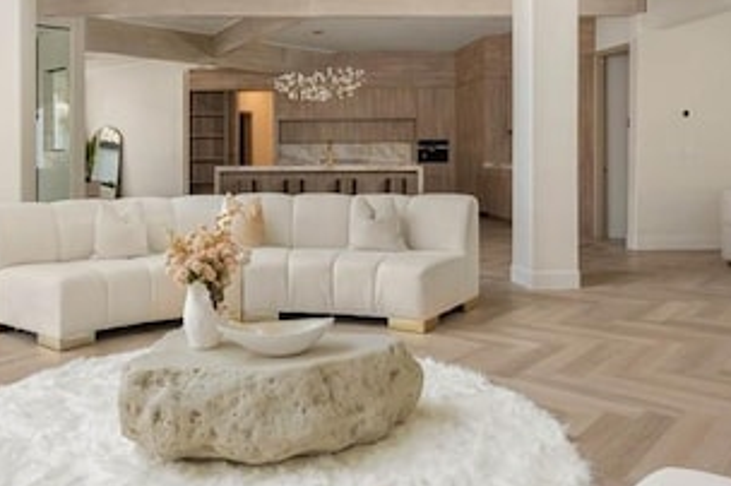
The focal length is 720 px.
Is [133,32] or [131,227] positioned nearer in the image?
[131,227]

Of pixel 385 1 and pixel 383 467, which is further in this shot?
pixel 385 1

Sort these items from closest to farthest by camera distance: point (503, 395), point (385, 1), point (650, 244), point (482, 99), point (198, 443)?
point (198, 443) → point (503, 395) → point (385, 1) → point (650, 244) → point (482, 99)

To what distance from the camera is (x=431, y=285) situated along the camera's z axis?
477 cm

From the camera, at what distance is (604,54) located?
889 centimetres

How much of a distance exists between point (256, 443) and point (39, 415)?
1115 millimetres

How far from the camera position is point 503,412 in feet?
10.8

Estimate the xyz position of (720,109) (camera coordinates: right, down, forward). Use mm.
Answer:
(3915, -1538, 8399)

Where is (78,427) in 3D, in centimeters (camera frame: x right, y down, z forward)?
(-119, 75, 297)

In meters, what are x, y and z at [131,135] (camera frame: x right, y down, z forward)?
(-4.12, -1.87, 12.05)

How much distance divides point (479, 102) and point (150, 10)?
18.7 ft

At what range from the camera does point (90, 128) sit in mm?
12314

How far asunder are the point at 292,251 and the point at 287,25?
14.3 feet

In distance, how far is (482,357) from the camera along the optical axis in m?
4.23

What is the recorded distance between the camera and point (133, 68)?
467 inches

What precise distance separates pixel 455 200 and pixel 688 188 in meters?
4.26

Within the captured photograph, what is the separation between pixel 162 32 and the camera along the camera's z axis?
9430 mm

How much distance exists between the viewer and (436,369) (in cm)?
390

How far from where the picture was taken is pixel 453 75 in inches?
476

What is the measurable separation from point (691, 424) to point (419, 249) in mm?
2351

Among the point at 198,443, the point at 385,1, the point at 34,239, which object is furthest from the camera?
the point at 385,1

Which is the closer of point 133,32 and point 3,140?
point 3,140

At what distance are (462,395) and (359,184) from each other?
19.7 ft
